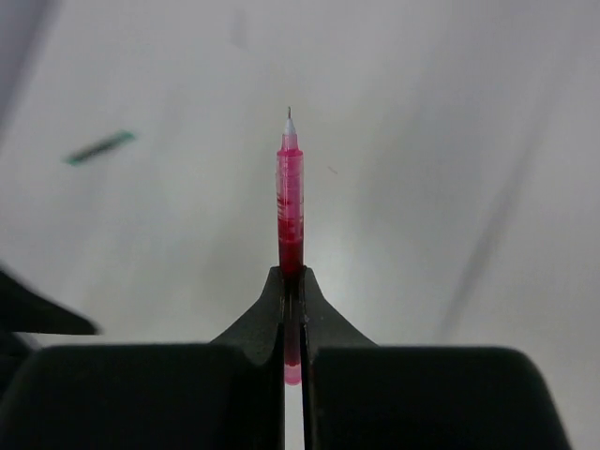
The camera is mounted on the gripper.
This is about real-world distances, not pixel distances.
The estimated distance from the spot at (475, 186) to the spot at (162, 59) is 43.0 centimeters.
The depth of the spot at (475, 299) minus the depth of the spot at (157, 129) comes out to -18.4 centimeters.
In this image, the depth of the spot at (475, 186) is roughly 30.5 centimeters.
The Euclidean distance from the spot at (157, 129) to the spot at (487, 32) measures 38.6 centimeters.
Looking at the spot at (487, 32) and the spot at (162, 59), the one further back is the spot at (162, 59).
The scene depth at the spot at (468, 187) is 30.7 centimeters.
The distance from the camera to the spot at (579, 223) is 27.1 centimeters.
